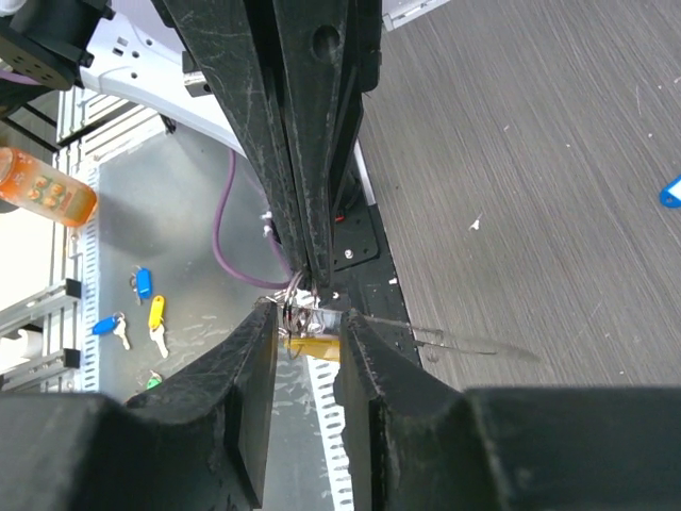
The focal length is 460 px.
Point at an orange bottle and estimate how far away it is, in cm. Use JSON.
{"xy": [21, 180], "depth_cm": 67.0}
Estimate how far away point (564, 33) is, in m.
0.53
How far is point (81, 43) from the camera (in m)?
0.39
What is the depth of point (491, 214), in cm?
50.3
